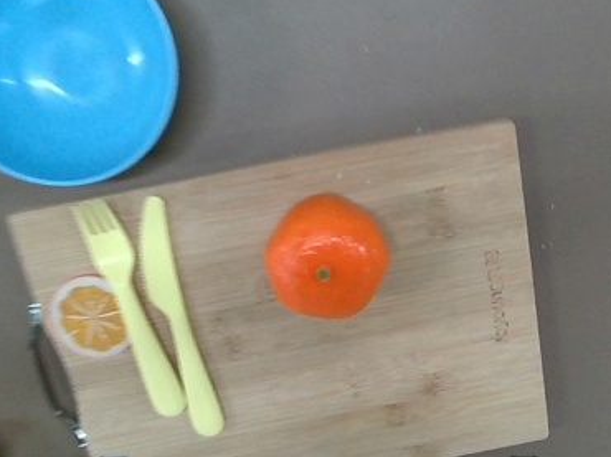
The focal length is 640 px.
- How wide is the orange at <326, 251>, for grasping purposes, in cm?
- My estimate is 6.7 centimeters.
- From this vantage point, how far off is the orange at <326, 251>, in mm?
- Depth: 363 millimeters.
